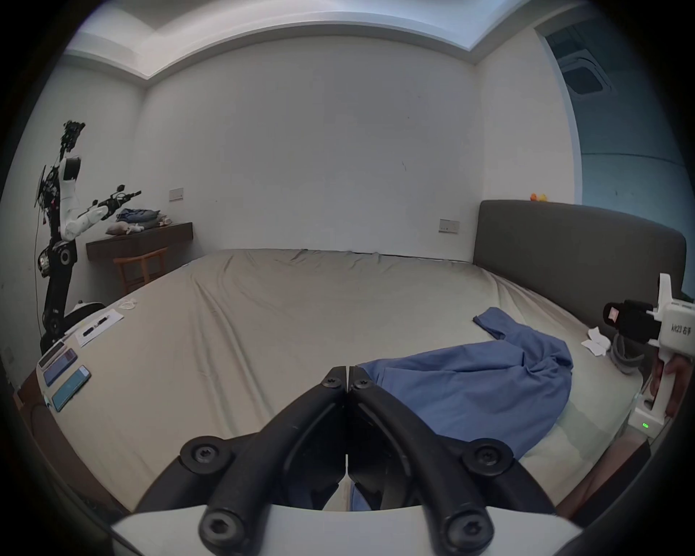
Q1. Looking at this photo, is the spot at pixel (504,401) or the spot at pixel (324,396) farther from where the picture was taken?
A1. The spot at pixel (504,401).

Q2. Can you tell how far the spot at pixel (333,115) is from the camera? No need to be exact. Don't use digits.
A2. One hundred thirteen centimetres.

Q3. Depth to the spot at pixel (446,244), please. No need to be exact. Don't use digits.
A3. One hundred forty-six centimetres.

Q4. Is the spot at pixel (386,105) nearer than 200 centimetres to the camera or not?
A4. Yep.

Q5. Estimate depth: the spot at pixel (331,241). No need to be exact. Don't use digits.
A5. One hundred forty-three centimetres.

